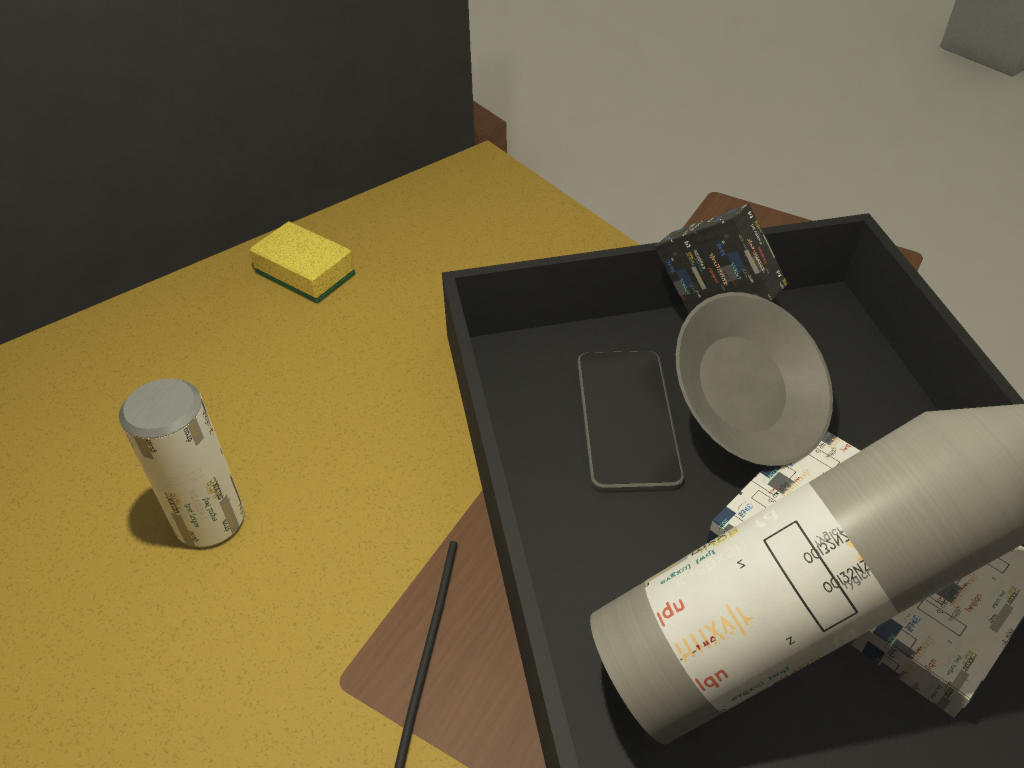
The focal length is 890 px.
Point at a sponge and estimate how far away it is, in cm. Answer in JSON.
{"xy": [303, 261], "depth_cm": 85.8}
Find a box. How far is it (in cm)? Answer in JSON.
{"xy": [721, 258], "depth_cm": 73.2}
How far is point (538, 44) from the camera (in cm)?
306.6
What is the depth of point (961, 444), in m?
0.478
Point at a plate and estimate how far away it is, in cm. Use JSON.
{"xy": [754, 378], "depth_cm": 71.5}
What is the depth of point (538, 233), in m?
0.936
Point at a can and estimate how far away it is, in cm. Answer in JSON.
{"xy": [183, 461], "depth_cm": 59.9}
